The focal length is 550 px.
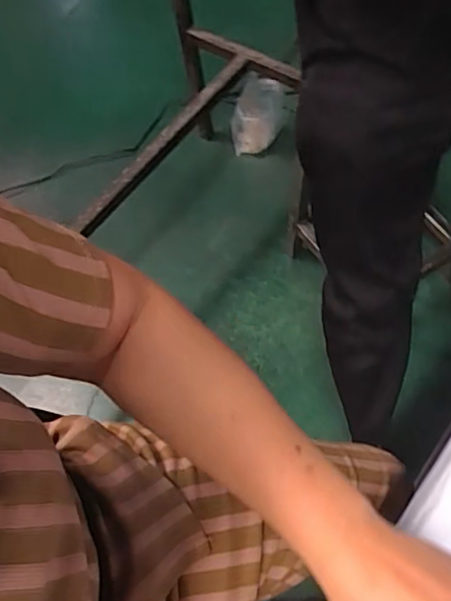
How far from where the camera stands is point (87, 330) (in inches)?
12.04

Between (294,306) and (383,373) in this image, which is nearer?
(383,373)

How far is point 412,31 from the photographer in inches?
25.92

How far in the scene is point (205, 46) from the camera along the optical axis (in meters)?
1.405

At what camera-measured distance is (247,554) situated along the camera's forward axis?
0.449 m

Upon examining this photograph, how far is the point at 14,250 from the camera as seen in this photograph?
269mm

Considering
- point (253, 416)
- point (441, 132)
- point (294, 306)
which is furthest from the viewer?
point (294, 306)

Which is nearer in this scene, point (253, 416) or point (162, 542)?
point (253, 416)

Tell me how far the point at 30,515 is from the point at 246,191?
1394 mm

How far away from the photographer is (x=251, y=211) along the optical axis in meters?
1.481

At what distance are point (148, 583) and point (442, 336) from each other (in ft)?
3.332

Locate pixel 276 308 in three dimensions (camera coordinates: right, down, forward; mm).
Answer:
(128, 24, 1347)

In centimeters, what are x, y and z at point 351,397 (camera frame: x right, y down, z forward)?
(23.7, 18.3, 100.5)

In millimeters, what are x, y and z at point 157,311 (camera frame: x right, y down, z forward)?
(-41, 8, 351)

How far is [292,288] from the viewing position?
138.1 centimetres

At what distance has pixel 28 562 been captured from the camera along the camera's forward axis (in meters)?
0.247

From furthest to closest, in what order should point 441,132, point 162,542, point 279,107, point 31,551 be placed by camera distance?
point 279,107
point 441,132
point 162,542
point 31,551

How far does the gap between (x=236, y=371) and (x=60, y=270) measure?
11.8cm

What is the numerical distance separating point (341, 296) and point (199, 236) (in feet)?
2.104

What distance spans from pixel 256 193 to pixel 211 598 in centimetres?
125.9

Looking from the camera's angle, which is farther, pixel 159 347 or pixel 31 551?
pixel 159 347

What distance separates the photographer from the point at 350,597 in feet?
0.910

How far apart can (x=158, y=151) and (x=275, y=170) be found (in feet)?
1.554
